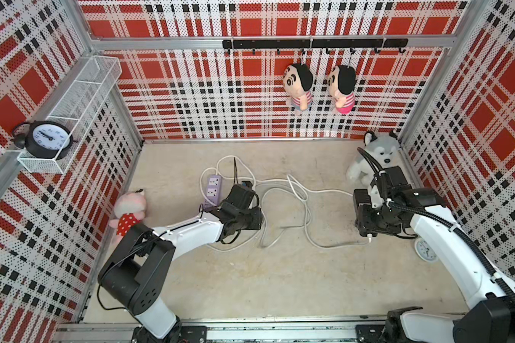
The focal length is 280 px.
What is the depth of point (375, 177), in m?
0.69
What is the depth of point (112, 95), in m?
1.04
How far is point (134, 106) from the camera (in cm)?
112.8
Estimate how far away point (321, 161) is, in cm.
116.9
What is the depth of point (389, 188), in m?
0.64
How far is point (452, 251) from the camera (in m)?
0.47
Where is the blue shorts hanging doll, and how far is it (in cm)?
(298, 78), 92.5 cm
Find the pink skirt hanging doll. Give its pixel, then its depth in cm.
(342, 80), 94.9 cm
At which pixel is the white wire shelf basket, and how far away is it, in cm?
(99, 76), 91.2 cm
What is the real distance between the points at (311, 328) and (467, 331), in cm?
43.7
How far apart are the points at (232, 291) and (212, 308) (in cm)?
7.4
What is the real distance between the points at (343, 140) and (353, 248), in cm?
54.5
